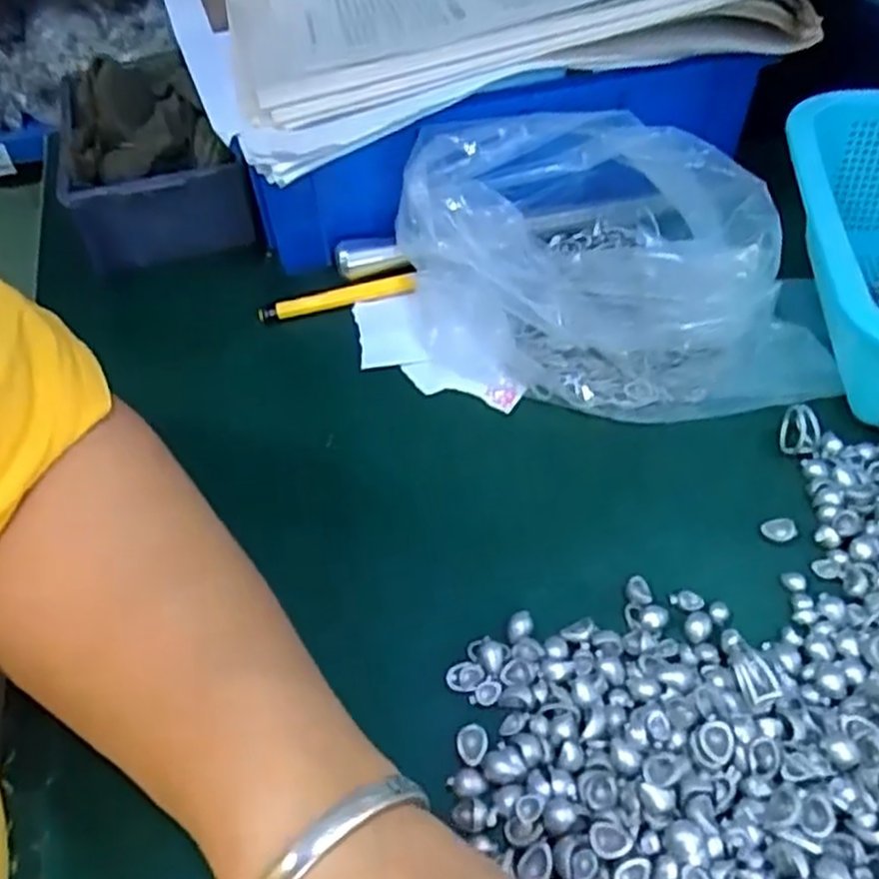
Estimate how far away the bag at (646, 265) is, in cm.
37.9
